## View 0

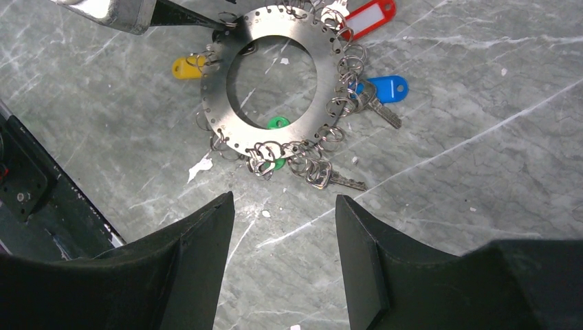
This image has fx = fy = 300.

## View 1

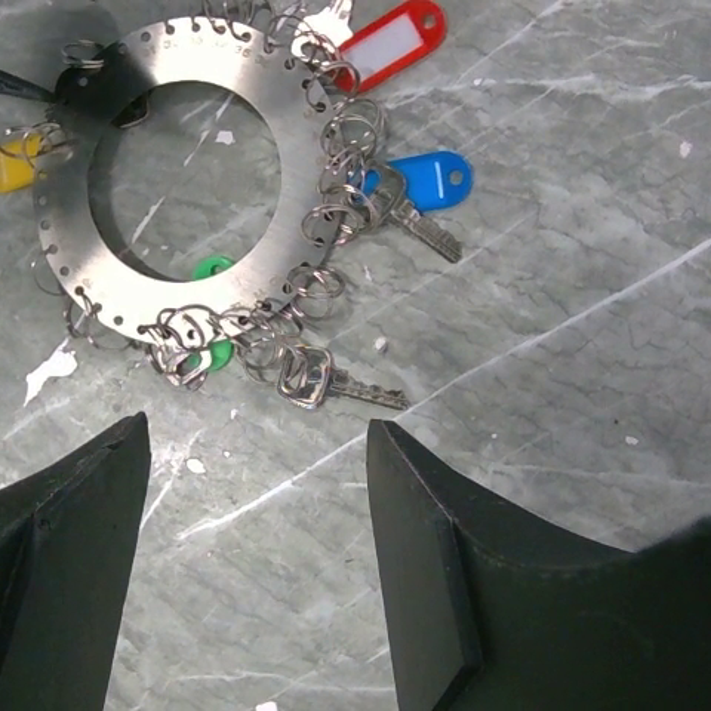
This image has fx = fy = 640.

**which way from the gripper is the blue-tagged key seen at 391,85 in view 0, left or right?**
Right

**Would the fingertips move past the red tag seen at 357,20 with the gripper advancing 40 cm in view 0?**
Yep

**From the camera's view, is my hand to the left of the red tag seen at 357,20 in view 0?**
Yep

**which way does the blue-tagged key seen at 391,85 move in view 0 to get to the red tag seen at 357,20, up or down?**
Up

